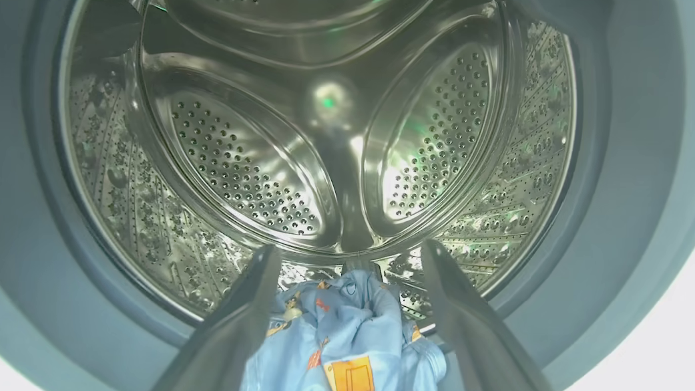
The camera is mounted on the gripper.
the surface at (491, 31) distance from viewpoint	41.8 centimetres
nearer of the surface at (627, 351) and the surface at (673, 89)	the surface at (673, 89)
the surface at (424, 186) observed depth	50.9 centimetres
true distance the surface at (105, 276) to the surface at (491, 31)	47.2 centimetres
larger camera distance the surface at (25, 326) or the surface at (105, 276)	the surface at (105, 276)
